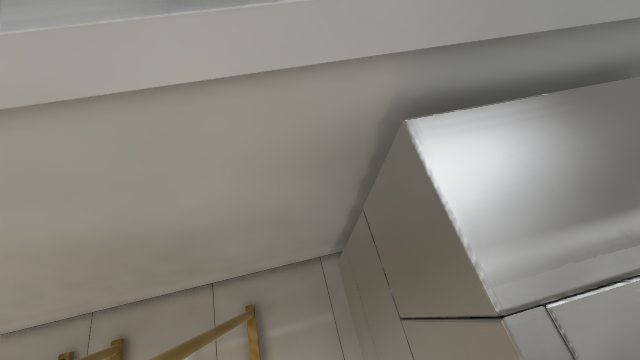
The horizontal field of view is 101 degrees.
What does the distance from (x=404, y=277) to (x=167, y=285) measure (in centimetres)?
90.4

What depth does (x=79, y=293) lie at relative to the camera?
77.8cm

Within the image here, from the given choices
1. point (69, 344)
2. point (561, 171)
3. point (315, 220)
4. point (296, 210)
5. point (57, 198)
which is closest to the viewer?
point (561, 171)

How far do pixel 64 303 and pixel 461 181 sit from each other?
1158mm

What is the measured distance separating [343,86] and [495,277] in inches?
9.46

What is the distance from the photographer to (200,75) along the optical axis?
23.3 cm

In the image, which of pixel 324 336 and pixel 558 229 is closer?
pixel 558 229

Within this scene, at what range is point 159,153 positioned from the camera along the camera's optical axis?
338 millimetres

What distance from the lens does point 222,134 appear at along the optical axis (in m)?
0.34

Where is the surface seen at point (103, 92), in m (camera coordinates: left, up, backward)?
(0.182, 0.074, -0.225)

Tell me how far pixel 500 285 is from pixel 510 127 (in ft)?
0.56

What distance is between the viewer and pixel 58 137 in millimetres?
279

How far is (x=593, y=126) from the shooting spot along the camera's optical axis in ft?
0.96

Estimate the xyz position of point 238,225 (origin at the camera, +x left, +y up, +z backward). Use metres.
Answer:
(0.187, -0.104, -0.614)

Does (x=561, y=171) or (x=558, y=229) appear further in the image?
(x=561, y=171)

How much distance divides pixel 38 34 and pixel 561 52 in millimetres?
541

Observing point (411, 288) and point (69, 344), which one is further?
point (69, 344)

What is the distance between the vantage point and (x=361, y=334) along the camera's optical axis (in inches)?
32.05

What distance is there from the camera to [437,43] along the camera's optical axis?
0.27 meters

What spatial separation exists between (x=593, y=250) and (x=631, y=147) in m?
0.14

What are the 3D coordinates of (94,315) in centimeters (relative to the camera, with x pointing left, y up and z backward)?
(86.3, -51.8, -102.5)

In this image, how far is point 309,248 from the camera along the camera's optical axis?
38.48 inches

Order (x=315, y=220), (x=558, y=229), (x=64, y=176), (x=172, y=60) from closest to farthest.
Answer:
(x=172, y=60)
(x=558, y=229)
(x=64, y=176)
(x=315, y=220)
